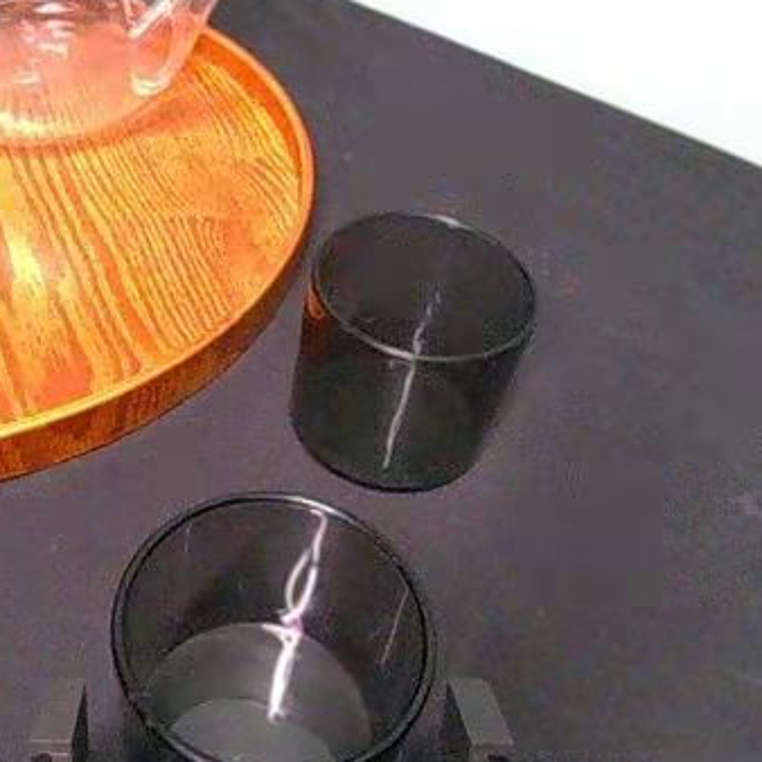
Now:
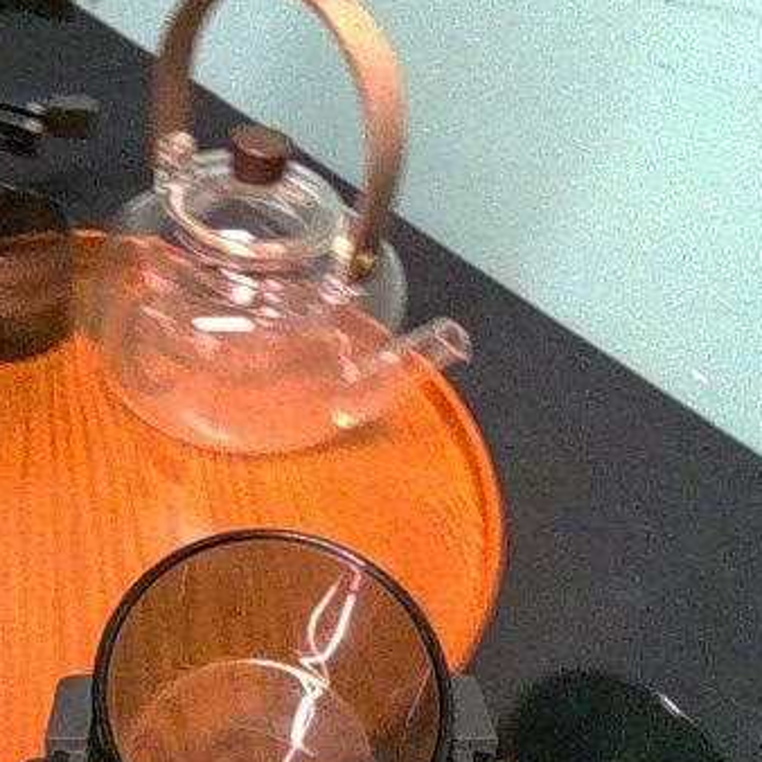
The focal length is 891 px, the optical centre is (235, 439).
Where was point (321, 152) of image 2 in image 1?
out of view
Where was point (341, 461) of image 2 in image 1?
[151, 136]
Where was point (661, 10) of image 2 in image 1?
out of view
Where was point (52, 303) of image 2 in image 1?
out of view
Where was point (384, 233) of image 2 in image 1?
out of view
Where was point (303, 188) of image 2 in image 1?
out of view
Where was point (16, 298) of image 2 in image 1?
out of view
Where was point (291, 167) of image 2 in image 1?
out of view
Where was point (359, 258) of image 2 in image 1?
out of view
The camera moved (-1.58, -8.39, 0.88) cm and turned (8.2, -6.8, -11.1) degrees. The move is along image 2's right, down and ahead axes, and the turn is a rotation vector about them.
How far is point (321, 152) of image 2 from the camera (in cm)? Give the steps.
In image 1: out of view, so can't triangulate
Estimated depth ≈ 64.2 cm
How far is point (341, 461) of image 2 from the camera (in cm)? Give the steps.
In image 1: (151, 136)
Lens distortion: small
Corrected for the turn = (151, 136) rotated by (-8.2, 6.8, 11.1) degrees = (303, 272)
Shift in y = 272 − 461 = -189 px
Pixels from centre = 272 − 439 = -167 px
Depth = (focal length × move down − pixels from centre × move ahead) / shift = (891 × (-8.39) − (-167) × 0.88) / (-189) = (-7475.49 − (-146.96)) / (-189) = -7328.53 / (-189) = 38.8 cm
